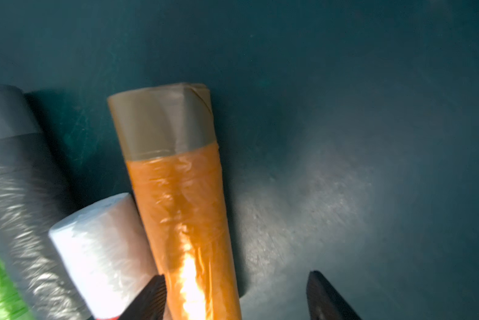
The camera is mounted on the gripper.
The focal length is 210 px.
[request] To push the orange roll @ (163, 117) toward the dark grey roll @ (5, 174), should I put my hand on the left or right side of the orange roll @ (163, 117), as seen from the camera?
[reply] right
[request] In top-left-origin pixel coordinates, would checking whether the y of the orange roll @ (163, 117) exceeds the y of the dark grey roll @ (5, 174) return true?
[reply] no
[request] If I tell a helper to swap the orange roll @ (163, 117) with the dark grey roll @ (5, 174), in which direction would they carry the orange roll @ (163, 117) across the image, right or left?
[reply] left
